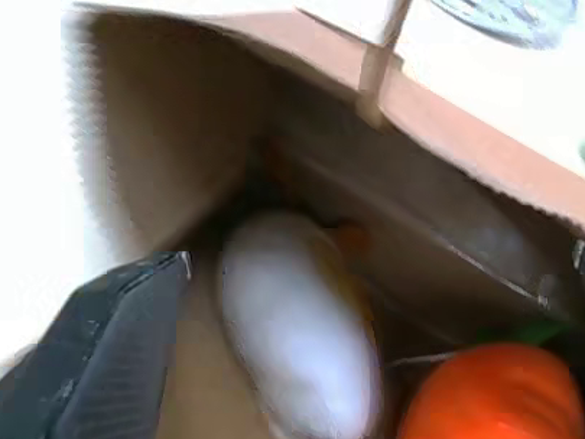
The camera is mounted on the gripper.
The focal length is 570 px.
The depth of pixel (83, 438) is 63 millimeters.
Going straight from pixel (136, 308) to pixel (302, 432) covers 110 millimeters.
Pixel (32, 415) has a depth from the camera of 60 millimeters.
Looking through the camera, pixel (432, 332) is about 213 millimeters away.
